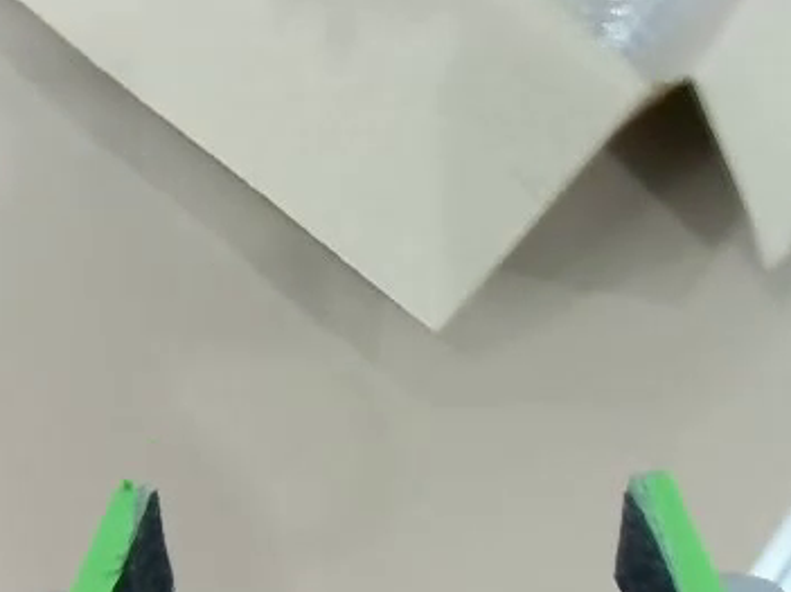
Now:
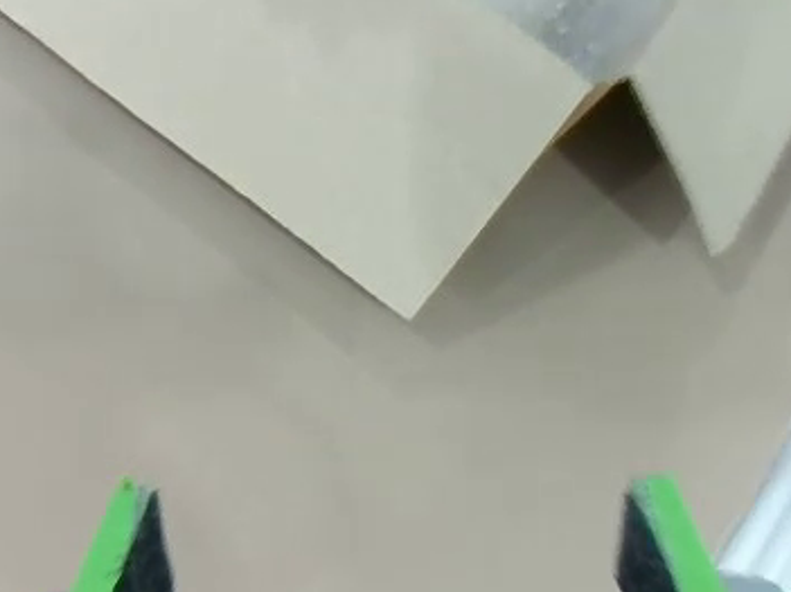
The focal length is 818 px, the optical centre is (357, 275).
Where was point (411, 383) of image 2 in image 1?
[437, 395]
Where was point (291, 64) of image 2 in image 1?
[314, 48]
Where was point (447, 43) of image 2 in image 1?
[488, 31]
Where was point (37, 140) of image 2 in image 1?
[38, 123]
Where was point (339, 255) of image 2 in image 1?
[363, 259]
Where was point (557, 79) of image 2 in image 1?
[607, 73]
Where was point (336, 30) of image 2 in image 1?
[365, 12]
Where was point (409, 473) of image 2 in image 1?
[432, 491]
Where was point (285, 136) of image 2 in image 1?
[306, 127]
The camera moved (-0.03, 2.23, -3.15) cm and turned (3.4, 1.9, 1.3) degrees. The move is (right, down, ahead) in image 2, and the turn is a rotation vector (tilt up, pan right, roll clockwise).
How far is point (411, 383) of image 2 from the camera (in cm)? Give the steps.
In image 1: (437, 395)
Lens distortion: small
Without the rotation = (437, 395) rotated by (-3.4, -1.9, -1.3) degrees = (414, 443)
Parallax in y = 443 - 383 = 60 px
Pixels from centre = 443 - 275 = 168 px
Depth = (focal length * move down - pixels from centre * move ahead) / parallax = (818 * 2.23 - 168 * (-3.15)) / 60 = (1824.14 - (-529.2)) / 60 = 2353.34 / 60 = 39.2 cm
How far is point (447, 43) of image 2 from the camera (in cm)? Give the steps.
In image 1: (488, 31)
Lens distortion: too large to triangulate
Depth by eye: about 32.2 cm
